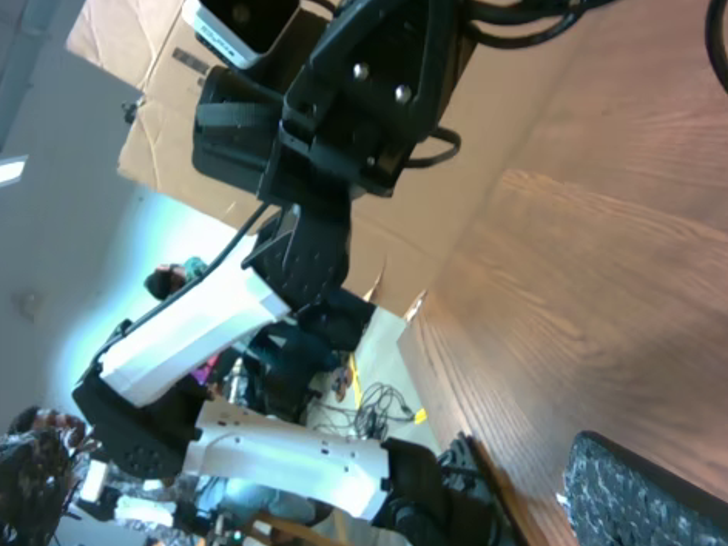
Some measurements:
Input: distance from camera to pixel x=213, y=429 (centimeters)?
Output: Around 45.6 centimeters
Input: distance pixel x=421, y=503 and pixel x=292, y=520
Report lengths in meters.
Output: Around 1.778 meters
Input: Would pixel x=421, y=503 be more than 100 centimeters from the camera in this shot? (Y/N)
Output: N
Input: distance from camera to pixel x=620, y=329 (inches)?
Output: Around 22.0 inches
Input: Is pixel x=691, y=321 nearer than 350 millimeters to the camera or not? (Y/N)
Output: N
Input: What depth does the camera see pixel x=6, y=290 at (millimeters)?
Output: Around 3626 millimeters
